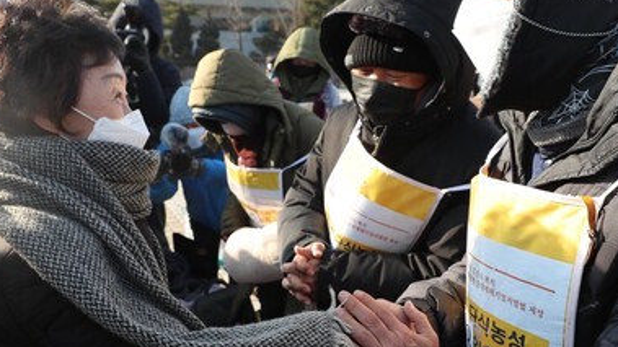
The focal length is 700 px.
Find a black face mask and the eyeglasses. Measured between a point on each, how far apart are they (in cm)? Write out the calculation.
Black face mask: pixel (384, 100), depth ≈ 136.7 cm
Eyeglasses: pixel (377, 28), depth ≈ 137.6 cm
Gap across the image ≈ 14.3 cm
Depth gap = 137.6 − 136.7 = 0.9 cm
Distance = √(gap across the image² + depth gap²) = √(14.3² + 0.9²) = 14.3 cm
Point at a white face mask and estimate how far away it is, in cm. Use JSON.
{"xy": [483, 30], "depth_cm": 93.4}
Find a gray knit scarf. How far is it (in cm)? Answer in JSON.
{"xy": [139, 303], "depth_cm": 92.3}
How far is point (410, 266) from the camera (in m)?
1.364
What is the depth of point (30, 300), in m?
0.869
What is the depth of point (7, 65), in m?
0.946
